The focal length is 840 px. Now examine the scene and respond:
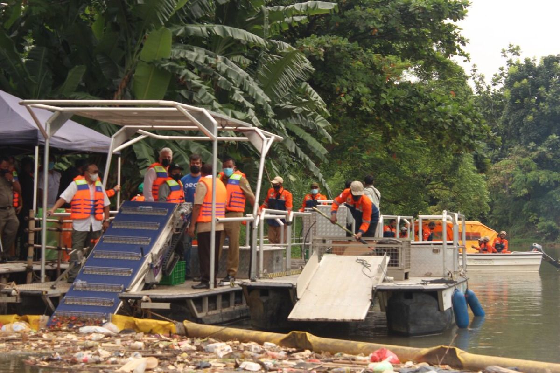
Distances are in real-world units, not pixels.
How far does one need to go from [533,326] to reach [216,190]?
6.18m

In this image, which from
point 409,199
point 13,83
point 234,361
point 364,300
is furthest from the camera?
point 409,199

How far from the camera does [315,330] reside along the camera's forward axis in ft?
42.3

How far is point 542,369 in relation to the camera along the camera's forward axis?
8422 millimetres

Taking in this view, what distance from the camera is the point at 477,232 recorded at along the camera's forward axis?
35.1m

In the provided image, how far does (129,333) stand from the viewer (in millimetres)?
10727

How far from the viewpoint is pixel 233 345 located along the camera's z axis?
10.2m

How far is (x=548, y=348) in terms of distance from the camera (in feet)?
39.6

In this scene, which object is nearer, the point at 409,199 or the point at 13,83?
the point at 13,83

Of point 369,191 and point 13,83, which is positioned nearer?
point 369,191

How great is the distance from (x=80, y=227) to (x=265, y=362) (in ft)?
15.5

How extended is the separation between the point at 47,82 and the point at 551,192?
4435 centimetres

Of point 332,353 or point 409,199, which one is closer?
point 332,353

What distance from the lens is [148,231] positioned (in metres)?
12.3

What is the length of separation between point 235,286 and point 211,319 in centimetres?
95

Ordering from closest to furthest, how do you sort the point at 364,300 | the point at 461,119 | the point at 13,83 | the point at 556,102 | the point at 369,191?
the point at 364,300 < the point at 369,191 < the point at 13,83 < the point at 461,119 < the point at 556,102

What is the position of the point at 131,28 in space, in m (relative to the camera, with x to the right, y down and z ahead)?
(-3.25, -3.46, 18.41)

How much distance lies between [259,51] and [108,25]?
4.00 meters

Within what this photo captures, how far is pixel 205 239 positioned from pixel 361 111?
1313 centimetres

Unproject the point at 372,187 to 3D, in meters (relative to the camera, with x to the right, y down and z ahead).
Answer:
(1.71, 0.01, 15.54)

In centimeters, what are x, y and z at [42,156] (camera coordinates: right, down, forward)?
(-459, -57, 1631)

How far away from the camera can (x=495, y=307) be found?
1772cm

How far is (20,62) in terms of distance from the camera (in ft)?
57.9
